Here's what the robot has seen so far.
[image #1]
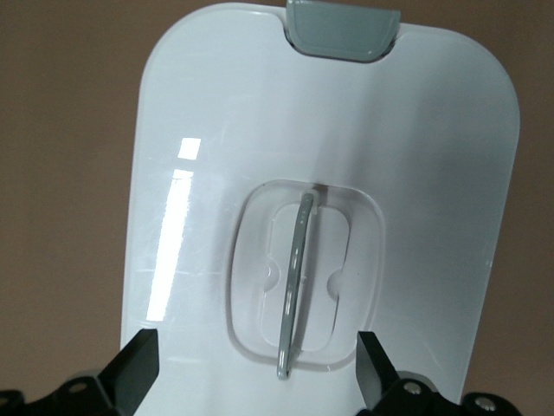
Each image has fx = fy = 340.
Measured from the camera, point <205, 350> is 8.8 in away.
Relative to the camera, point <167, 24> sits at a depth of 7.6 in.
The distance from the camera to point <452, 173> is 7.8 in.
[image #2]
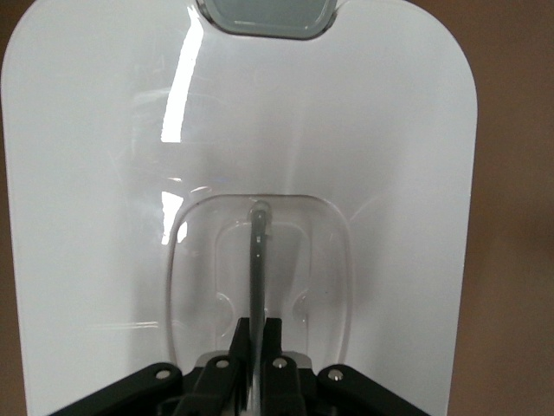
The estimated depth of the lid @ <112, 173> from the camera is 7.7 in.
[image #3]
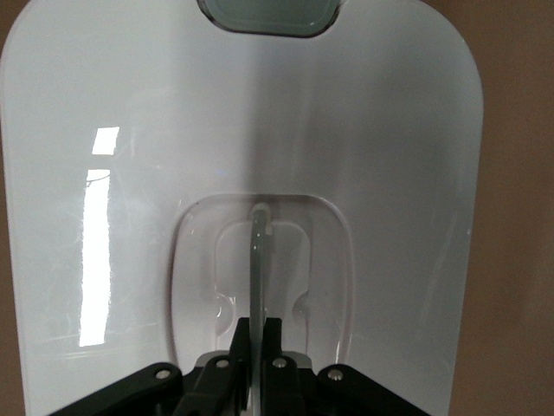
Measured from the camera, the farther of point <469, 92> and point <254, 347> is point <469, 92>.
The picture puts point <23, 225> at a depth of 6.2 in.
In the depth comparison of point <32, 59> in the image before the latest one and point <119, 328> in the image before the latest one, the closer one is point <32, 59> in the image before the latest one.
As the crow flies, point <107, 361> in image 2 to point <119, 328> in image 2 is 0.8 in.
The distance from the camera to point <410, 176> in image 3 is 7.0 in.
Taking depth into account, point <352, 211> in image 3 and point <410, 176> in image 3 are 1.4 in apart.
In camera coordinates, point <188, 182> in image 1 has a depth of 8.1 in.
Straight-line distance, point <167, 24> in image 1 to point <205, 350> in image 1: 8.0 in.
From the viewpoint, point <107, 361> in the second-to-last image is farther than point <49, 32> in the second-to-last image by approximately 1.1 in.
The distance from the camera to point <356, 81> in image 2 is 8.1 in.
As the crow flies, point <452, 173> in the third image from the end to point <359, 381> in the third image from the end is 5.1 in.
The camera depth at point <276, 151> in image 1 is 7.9 in.
